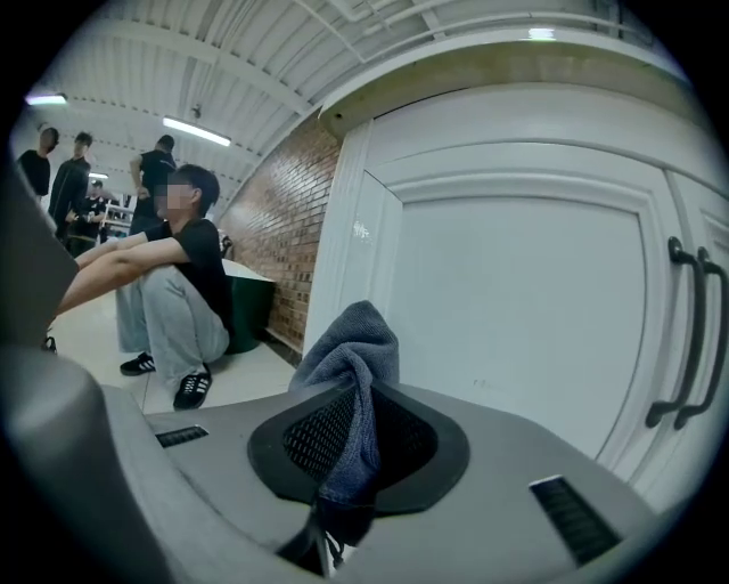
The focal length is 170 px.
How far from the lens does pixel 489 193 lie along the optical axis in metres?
0.097

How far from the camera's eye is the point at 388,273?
142 millimetres

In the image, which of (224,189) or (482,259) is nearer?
(482,259)

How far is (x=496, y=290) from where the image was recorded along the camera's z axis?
0.310 ft

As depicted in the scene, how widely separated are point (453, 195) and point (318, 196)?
1193 mm

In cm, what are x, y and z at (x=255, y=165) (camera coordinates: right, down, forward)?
(-214.6, -246.5, 265.4)

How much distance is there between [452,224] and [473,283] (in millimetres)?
46

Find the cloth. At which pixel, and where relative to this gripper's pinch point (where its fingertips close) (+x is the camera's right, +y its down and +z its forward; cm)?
[354,378], offset (0.1, 0.3, -0.5)

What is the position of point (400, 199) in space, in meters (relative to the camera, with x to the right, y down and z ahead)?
(0.033, -0.080, 0.141)

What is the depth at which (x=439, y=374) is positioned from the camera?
0.361 feet

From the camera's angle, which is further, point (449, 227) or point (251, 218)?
point (251, 218)

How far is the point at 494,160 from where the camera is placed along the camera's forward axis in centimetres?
9.2

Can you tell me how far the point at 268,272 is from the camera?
1.450 metres

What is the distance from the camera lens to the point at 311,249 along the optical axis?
3.475 ft

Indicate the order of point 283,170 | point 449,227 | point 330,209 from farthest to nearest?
point 283,170 > point 330,209 > point 449,227

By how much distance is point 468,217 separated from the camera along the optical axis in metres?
0.107

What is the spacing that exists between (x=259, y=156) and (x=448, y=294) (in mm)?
4323

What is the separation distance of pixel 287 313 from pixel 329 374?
118.6 cm
